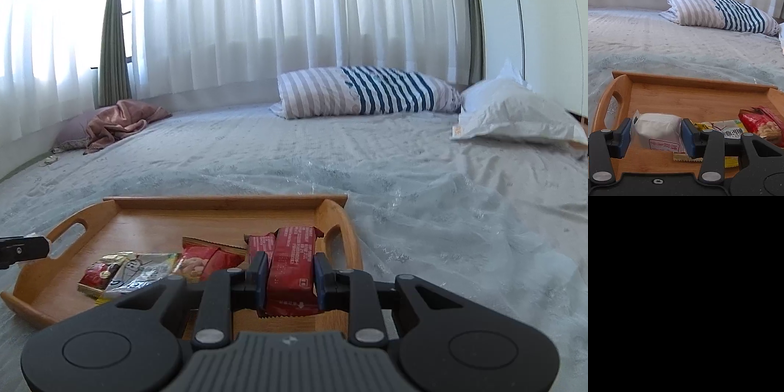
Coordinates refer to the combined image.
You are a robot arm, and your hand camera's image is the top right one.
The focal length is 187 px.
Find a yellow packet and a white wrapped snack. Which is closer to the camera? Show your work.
Yellow packet: at (730, 161), depth ≈ 18.8 cm
White wrapped snack: at (659, 127), depth ≈ 13.9 cm
Depths: 13.9 < 18.8
Closer to the camera: white wrapped snack
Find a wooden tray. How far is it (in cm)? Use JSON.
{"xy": [694, 82], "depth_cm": 35.9}
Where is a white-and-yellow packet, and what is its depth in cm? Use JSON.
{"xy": [730, 128], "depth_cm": 23.6}
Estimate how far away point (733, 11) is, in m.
1.176
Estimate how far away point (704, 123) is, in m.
0.242
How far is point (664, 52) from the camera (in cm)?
55.7
